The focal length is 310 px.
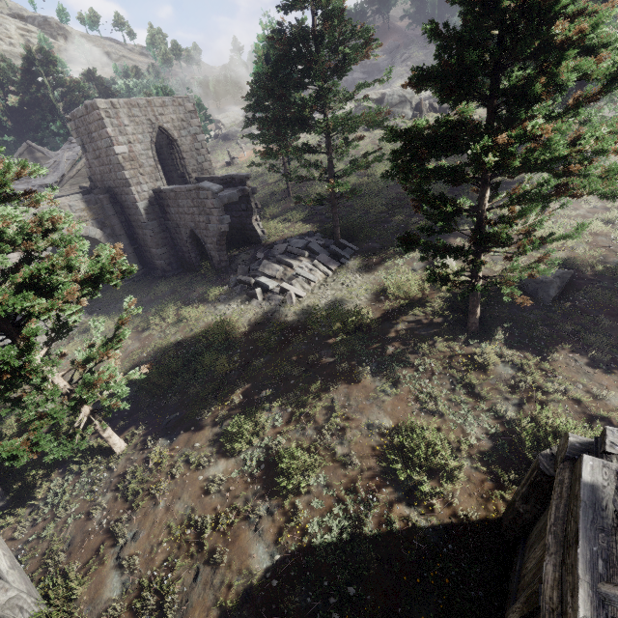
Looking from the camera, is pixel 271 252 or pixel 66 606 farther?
pixel 271 252

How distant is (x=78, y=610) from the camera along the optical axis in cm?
680

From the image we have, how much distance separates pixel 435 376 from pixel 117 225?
2035 centimetres

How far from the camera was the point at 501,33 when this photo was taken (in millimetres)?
6375

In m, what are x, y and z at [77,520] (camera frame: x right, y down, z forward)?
(-6.48, 5.94, 8.66)

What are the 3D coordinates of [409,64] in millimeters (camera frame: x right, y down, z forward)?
(18451, -44759, 56500)

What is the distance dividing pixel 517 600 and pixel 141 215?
21.6 metres

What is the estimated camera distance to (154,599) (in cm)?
664

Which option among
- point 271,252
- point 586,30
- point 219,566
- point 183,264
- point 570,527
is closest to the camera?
point 570,527

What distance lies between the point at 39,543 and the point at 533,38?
1681 cm

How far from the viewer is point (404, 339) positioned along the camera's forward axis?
34.6 feet

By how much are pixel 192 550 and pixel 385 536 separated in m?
4.44

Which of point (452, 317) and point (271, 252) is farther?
point (271, 252)

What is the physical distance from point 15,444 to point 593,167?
534 inches

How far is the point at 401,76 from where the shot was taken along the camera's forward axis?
53.7m

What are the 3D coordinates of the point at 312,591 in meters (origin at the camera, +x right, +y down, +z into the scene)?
(0.07, 5.47, 5.99)

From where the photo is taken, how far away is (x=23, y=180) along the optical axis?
102ft

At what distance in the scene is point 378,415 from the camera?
8.44 meters

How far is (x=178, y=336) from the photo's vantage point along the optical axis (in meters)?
14.5

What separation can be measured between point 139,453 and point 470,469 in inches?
374

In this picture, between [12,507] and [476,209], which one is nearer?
[476,209]

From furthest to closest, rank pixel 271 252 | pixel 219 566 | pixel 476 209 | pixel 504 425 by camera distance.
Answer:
pixel 271 252
pixel 476 209
pixel 504 425
pixel 219 566

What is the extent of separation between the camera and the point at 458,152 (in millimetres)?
7645
